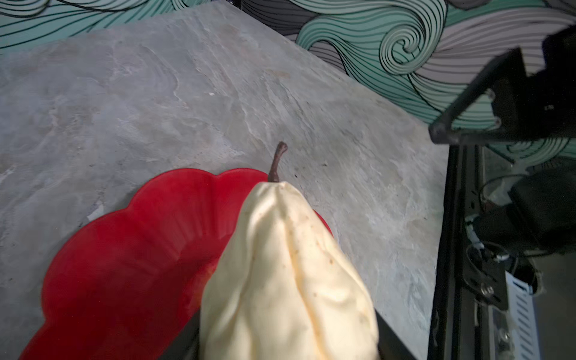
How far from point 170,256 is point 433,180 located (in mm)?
449

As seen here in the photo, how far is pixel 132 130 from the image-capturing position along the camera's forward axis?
0.289 m

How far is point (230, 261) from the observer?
0.233 ft

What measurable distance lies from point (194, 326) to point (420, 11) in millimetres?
640

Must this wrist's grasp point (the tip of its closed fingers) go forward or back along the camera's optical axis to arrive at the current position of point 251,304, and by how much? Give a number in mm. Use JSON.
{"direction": "back", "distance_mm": 36}

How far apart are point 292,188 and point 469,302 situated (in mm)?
346

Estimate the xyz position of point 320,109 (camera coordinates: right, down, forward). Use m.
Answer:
(0.076, -0.143, 0.417)

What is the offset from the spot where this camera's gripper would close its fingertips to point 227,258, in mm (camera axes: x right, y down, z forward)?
(-20, -25, -23)

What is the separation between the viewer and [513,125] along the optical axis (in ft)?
0.481

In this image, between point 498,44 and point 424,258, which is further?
point 498,44

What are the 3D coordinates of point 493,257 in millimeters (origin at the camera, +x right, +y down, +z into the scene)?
(315, 103, 302)

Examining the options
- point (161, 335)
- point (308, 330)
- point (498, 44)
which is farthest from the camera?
point (498, 44)

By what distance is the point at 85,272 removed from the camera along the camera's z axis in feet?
0.542

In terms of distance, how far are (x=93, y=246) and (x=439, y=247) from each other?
43.3cm

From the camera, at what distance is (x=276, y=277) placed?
61 mm

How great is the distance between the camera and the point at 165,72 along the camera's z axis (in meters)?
0.365

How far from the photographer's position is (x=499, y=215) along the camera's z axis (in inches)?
11.52

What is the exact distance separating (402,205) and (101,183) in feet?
1.409

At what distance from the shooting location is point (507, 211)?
286mm

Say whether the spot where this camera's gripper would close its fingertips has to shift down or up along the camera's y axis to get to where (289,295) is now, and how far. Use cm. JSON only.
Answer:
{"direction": "up", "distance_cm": 2.0}

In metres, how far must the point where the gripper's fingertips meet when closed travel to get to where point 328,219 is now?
0.200

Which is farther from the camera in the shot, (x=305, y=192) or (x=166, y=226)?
(x=305, y=192)

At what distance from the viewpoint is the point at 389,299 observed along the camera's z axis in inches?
9.91

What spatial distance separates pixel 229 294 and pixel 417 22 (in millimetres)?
629

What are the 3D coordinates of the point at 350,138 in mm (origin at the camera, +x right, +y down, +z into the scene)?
(129, -82, 392)

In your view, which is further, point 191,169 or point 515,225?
point 515,225

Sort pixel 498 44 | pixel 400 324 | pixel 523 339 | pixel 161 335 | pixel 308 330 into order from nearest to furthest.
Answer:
1. pixel 308 330
2. pixel 161 335
3. pixel 400 324
4. pixel 523 339
5. pixel 498 44
